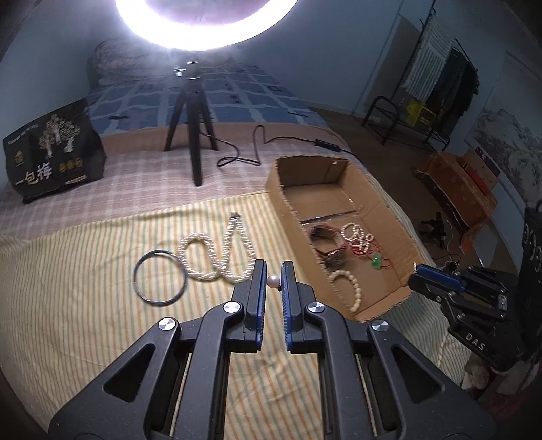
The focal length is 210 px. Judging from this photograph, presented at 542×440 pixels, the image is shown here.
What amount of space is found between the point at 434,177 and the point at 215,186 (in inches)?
64.87

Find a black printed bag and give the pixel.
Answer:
[51,156]

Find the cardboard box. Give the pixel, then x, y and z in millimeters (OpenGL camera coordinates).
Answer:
[278, 200], at (9, 18, -287)

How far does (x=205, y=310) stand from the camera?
20.8 cm

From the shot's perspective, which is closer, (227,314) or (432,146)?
(227,314)

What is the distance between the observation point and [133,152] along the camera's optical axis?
345mm

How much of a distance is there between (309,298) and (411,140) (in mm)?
2721

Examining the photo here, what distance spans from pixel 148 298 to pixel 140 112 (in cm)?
53.5

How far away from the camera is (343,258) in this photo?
292 mm

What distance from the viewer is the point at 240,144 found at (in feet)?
1.420

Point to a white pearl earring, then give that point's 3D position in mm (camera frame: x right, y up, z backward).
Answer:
[273,281], at (1, -40, -120)

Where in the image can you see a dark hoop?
(159, 283)

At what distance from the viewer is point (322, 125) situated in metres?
0.664

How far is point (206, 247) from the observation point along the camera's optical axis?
25.7cm

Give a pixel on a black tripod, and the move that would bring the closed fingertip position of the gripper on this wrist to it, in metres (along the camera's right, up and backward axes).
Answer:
[193, 135], offset (-0.124, 0.158, -0.169)

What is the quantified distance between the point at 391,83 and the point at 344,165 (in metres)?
2.146

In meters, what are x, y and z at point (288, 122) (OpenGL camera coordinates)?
(0.051, 0.283, -0.602)

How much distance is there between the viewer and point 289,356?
194 millimetres

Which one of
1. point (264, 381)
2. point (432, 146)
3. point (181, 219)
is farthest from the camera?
point (432, 146)

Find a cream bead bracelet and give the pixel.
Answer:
[349,288]

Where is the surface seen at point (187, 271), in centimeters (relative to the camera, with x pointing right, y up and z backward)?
(-10.1, -7.0, -23.0)

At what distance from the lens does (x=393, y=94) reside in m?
1.356

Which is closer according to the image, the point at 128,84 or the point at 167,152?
the point at 167,152
